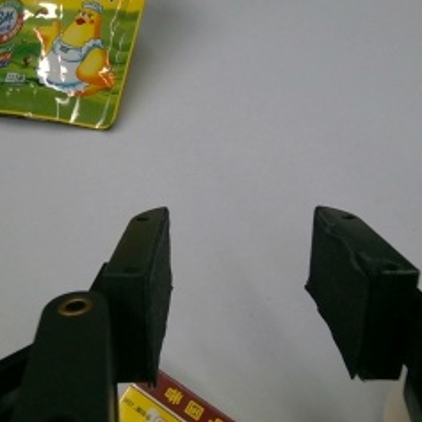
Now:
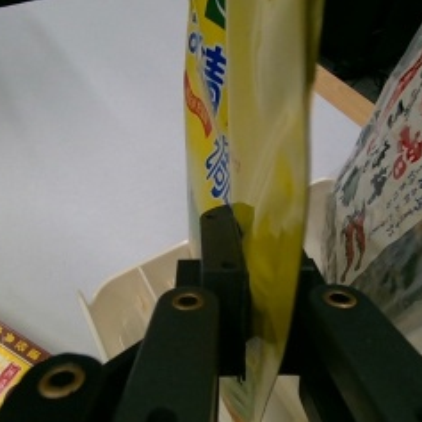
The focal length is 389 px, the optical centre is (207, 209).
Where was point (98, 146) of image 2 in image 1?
[268, 121]
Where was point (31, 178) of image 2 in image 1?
[188, 169]
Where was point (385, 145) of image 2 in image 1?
out of view
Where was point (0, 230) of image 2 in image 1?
hidden
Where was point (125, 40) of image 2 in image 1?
out of view
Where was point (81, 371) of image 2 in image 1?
on the gripper
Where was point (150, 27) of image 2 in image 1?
out of view
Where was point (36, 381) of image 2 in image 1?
on the gripper
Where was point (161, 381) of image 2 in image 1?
on the gripper
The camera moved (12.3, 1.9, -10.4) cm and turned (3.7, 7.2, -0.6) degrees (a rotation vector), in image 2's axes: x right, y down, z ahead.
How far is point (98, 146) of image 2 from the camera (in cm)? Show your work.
Same point in image 1: (268, 121)
Lens distortion: small
Without the rotation = (268, 121) rotated by (-3.7, -7.2, 0.6) degrees = (219, 148)
Shift in x = 219 − 98 = 121 px
Pixels from centre = 219 − 207 = 12 px
Depth = (focal length × move right − pixels from centre × move ahead) / shift = (389 × 12.3 − 12 × (-10.4)) / 121 = (4784.7 − (-124.8)) / 121 = 4909.5 / 121 = 40.6 cm
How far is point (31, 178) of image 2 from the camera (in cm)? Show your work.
Same point in image 1: (188, 169)
Lens distortion: small
Without the rotation = (188, 169) rotated by (-3.7, -7.2, 0.6) degrees = (139, 193)
Shift in x = 139 − 31 = 108 px
Pixels from centre = 139 − 207 = -68 px
Depth = (focal length × move right − pixels from centre × move ahead) / shift = (389 × 12.3 − (-68) × (-10.4)) / 108 = (4784.7 − 707.2) / 108 = 4077.5 / 108 = 37.8 cm
